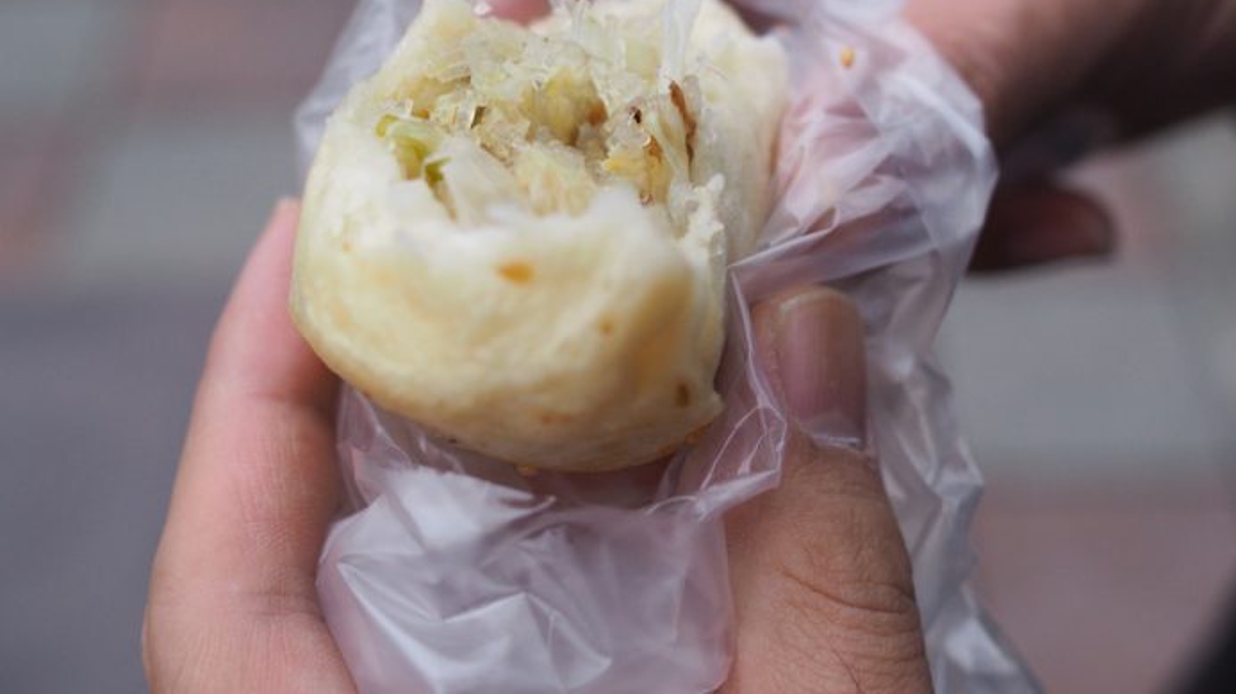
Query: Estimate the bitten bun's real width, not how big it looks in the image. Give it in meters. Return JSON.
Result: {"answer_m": 0.062}
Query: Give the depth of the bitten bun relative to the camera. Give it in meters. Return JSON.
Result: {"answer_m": 0.249}
